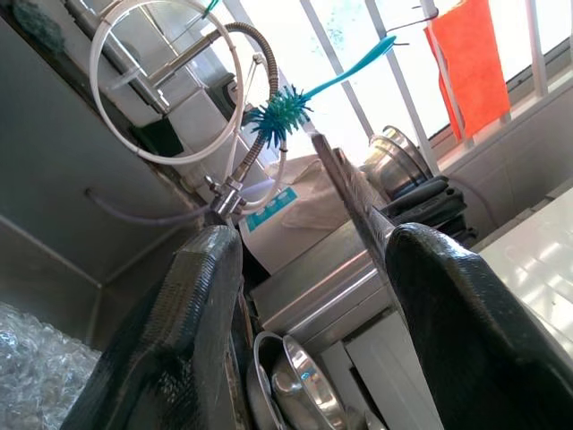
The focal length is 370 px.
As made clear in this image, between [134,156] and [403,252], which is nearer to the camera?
[403,252]

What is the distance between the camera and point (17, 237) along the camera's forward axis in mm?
527

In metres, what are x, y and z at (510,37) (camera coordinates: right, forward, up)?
(0.482, 0.780, 0.389)

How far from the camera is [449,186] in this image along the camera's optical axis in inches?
19.36

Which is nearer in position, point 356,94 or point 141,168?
point 141,168

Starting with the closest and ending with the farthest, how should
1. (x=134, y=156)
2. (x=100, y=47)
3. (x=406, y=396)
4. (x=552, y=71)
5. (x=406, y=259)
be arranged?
(x=406, y=259)
(x=100, y=47)
(x=134, y=156)
(x=406, y=396)
(x=552, y=71)

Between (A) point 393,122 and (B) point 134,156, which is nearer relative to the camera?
(B) point 134,156

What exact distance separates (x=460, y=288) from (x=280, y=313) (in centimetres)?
42.7

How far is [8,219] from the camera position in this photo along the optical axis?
20.45 inches

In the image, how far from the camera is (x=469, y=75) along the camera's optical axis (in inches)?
29.06

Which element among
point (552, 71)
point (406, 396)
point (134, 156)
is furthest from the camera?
point (552, 71)

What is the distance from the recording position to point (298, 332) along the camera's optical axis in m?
0.47

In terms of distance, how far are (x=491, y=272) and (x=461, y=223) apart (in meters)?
0.49

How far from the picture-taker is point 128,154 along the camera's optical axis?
525 millimetres

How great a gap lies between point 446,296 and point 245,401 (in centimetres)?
30.8

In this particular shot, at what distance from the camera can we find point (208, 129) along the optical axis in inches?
23.66

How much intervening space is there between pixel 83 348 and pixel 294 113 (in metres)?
0.37

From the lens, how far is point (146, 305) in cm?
6.3

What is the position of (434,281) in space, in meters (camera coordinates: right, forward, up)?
(0.030, 0.074, -0.014)

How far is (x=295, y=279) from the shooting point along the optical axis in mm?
501

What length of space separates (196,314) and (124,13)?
0.53 m

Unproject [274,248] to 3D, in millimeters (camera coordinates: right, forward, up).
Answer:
(-27, 600, -56)

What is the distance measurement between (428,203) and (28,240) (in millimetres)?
592
